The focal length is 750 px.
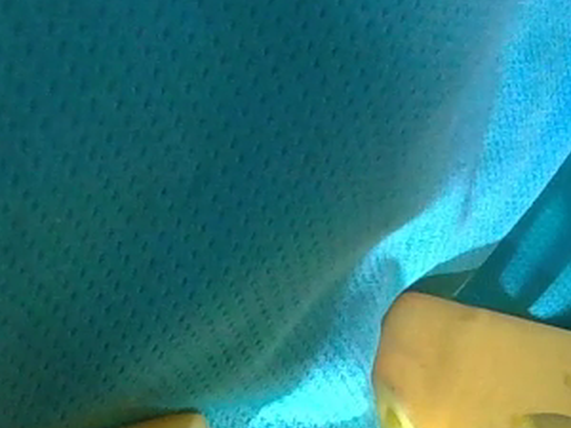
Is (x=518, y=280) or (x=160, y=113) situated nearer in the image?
(x=160, y=113)

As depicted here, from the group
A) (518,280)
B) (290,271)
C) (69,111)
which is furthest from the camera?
(518,280)

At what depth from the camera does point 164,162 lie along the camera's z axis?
0.236 feet

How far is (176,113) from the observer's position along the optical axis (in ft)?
0.23

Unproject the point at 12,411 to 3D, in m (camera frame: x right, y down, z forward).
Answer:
(-0.027, 0.019, 0.077)

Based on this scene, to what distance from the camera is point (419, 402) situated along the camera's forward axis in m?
0.12

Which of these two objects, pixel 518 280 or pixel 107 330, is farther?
pixel 518 280

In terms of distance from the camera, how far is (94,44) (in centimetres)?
6.4

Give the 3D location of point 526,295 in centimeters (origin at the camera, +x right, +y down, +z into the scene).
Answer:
(4.9, 1.7, 15.1)

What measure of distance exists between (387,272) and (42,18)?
0.07 meters

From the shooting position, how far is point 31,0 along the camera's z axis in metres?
0.06

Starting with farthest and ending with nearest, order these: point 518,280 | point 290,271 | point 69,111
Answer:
point 518,280
point 290,271
point 69,111

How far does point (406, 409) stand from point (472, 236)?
0.103 ft

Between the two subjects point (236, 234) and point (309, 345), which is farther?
point (309, 345)

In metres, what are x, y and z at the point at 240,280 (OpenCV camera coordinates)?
(-0.005, 0.007, 0.083)

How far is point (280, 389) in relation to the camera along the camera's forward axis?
4.07 inches

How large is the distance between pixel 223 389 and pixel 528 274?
0.266ft

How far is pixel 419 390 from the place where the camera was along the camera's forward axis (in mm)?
124

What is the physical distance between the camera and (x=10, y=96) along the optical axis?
6.2cm

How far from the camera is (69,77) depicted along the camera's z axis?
0.06 m

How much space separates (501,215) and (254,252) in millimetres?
62

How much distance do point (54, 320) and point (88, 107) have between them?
0.02 metres

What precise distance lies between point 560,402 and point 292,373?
0.06 meters
